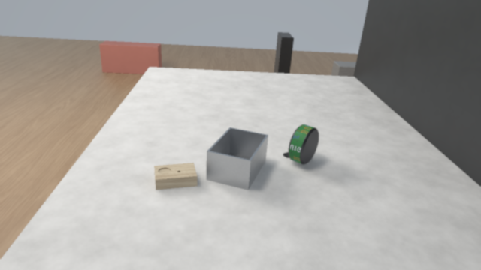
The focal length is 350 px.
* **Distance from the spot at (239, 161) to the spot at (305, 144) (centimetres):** 16
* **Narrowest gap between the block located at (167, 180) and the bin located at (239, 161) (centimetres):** 2
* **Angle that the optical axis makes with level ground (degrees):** 26
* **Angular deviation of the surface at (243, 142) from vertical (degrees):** 0
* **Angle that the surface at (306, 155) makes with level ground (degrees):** 90
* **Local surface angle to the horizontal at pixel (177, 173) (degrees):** 1
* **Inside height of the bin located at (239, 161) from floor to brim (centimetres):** 6
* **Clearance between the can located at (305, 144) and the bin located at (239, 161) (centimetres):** 5
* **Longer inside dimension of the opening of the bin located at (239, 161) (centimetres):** 12
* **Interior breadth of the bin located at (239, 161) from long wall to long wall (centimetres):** 8
